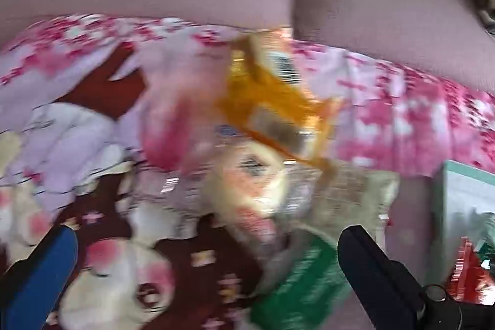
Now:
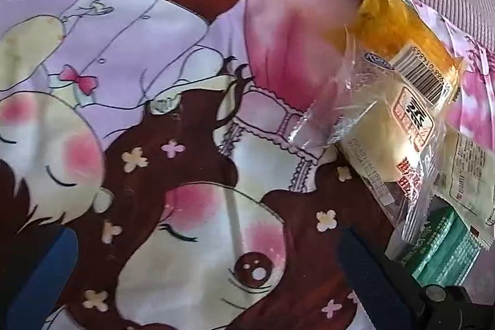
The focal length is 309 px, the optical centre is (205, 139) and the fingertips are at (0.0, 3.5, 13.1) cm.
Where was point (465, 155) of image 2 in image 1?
[343, 186]
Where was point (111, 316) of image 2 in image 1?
[57, 328]
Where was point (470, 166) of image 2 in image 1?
[349, 194]
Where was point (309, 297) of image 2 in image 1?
[195, 315]
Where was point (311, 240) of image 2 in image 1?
[193, 273]
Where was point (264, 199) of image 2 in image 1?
[156, 245]
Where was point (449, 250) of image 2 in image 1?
[317, 274]
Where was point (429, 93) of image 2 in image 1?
[291, 142]
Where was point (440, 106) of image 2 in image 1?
[312, 148]
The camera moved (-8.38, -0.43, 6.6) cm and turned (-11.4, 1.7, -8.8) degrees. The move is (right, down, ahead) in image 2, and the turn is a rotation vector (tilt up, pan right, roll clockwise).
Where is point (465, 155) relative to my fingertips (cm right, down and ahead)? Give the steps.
Same point in image 1: (343, 186)
Lens distortion: too large to triangulate
Depth by eye: about 15.5 cm
Right of the camera: about 17.7 cm
Down from the camera: about 1.1 cm
Offset = (right, down, depth) - fingertips = (17.7, 1.1, 15.5) - (0.0, 3.5, 13.1) = (17.7, -2.4, 2.4) cm
Between the fingers? no
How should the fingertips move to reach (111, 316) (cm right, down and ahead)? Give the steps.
Same point in image 1: (57, 328)
Lens distortion: too large to triangulate
Depth by eye: about 12.9 cm
Right of the camera: about -4.6 cm
Down from the camera: about 8.7 cm
Offset = (right, down, depth) - fingertips = (-4.6, 8.7, 12.9) - (0.0, 3.5, 13.1) = (-4.6, 5.2, -0.2) cm
Between the fingers? no
